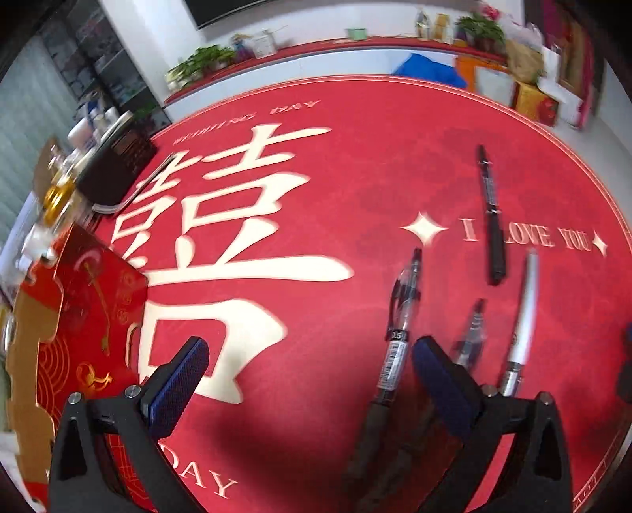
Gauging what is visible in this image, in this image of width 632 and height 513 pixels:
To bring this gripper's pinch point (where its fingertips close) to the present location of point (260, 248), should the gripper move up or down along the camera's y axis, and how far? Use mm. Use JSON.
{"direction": "up", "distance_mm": 50}

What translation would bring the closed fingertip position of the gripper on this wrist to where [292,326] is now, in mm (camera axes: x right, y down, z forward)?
(-10, -3, 3)

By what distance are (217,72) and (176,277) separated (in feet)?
6.012

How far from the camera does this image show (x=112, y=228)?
25.3cm

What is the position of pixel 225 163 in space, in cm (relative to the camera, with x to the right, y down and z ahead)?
(-9.1, -11.5, 23.3)

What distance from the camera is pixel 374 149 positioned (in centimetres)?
18.9

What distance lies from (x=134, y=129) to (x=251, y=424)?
0.435 metres

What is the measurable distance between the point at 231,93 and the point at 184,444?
1.821 m

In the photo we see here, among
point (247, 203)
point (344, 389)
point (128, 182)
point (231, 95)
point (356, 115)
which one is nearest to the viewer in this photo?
point (344, 389)

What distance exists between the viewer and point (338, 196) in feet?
0.560

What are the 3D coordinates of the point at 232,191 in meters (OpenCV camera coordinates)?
(-0.070, -0.072, 0.205)

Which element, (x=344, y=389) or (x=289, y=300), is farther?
(x=289, y=300)

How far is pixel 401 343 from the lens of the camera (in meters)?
0.106

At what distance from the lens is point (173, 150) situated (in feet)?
1.003

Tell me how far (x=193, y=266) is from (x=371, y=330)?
13.8 centimetres

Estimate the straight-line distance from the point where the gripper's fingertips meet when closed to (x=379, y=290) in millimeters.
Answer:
45

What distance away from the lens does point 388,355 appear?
0.348ft

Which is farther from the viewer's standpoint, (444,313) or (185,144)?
(185,144)

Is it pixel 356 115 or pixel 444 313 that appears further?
pixel 356 115

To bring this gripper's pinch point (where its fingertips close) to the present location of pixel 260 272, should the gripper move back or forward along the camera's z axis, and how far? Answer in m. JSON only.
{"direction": "forward", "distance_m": 0.025}

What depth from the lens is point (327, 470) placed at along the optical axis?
91 millimetres

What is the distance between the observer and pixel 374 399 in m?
0.098

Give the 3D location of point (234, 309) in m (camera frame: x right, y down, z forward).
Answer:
(-0.048, 0.025, 0.147)

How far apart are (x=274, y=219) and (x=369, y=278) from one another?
3.28 inches

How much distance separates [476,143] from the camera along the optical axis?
0.170m

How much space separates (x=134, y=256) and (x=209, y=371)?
0.161 metres

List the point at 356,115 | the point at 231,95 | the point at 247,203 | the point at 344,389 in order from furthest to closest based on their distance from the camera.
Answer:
the point at 231,95 → the point at 356,115 → the point at 247,203 → the point at 344,389
